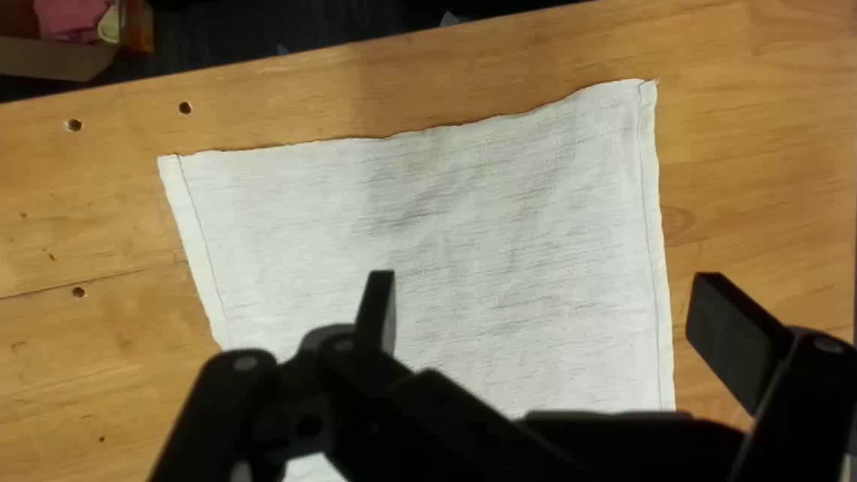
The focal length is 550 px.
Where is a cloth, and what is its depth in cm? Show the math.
Location: (500, 205)
Edges: (192, 272), (663, 243)
Size in pixels = sqrt((663 - 192)**2 + (272 - 243)**2) = 472 px
Real size ~ 40.2 cm
Depth = focal length * real size / size in pixels = 550 * 40.2 / 472 = 46.8 cm
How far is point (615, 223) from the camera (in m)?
0.48
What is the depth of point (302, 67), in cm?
41.7
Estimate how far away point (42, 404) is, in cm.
45.5
